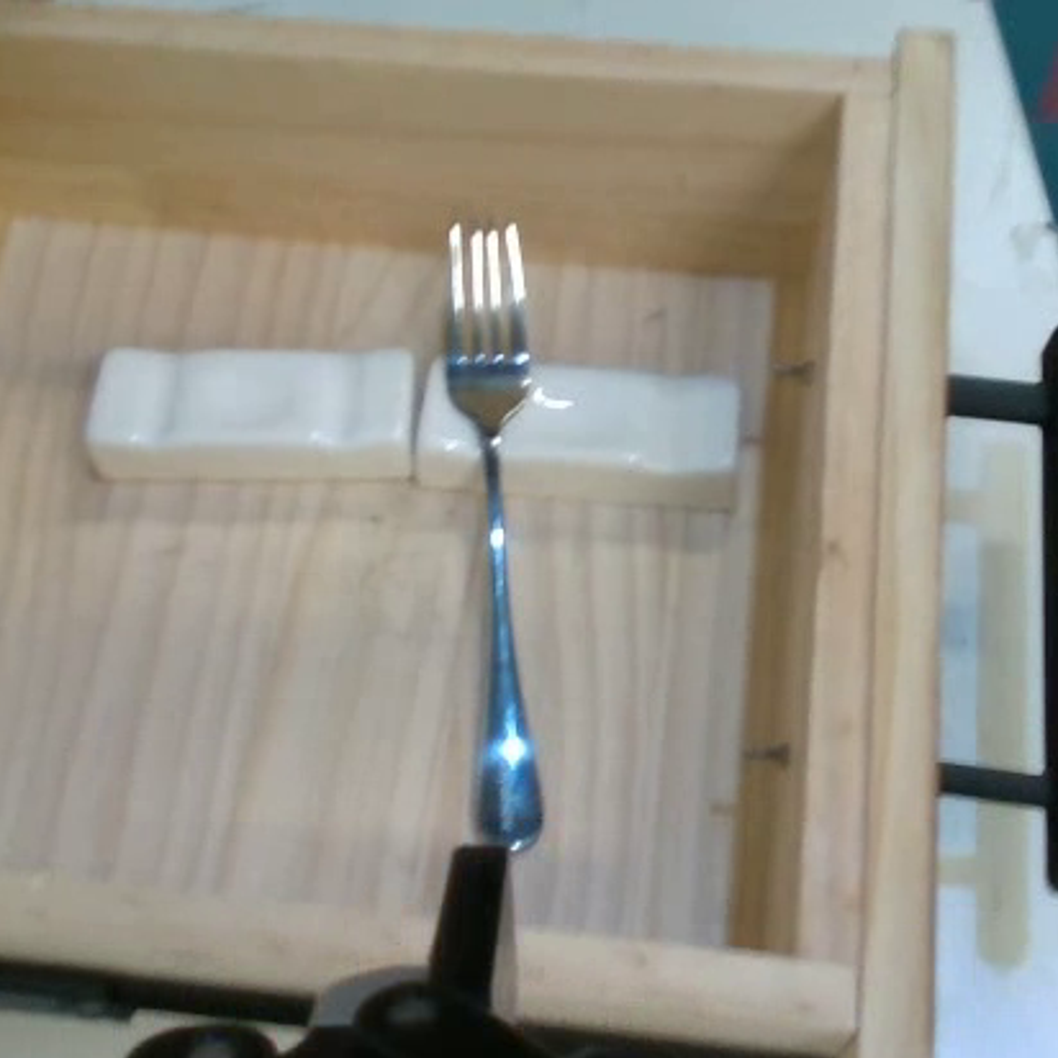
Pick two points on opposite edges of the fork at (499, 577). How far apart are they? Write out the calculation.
True size ≈ 20.4 cm
Edge pixels: (479, 228), (515, 848)
Size in pixels = √((515 − 479)² + (848 − 228)²) = 621 px
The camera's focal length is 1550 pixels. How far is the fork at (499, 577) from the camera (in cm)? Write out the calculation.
Depth = focal length × true size ÷ size in pixels = 1550 × 20.4 ÷ 621 = 50.9 cm
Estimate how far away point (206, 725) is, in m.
0.48
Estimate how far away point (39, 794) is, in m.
0.47
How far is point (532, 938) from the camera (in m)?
0.36
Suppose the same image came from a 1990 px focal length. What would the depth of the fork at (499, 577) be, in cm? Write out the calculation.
Depth = focal length × true size ÷ size in pixels = 1990 × 20.4 ÷ 621 = 65.4 cm
